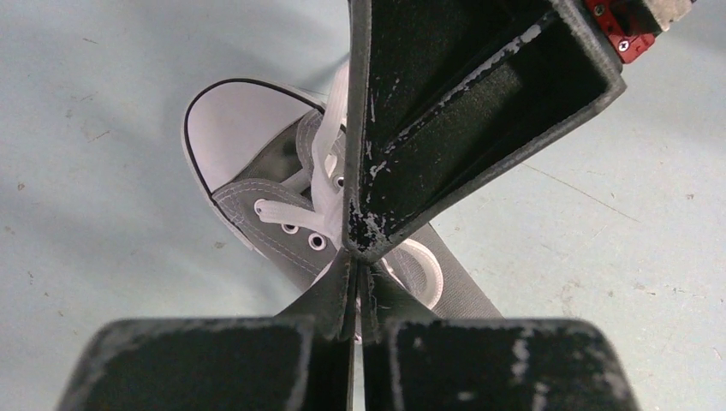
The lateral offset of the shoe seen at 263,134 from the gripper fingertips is 2.0 inches to the left.
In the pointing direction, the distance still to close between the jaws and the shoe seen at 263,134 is 2.8 inches.
